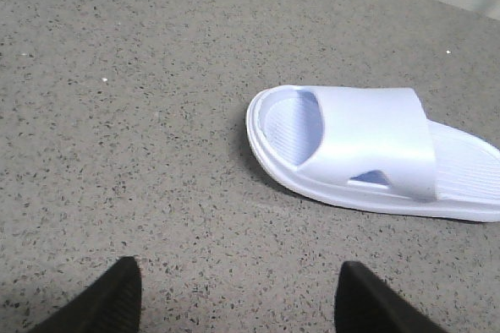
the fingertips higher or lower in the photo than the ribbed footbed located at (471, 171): Lower.
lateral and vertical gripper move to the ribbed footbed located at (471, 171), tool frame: 18.4 cm right / 4.7 cm down.
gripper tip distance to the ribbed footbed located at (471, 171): 28.5 cm.
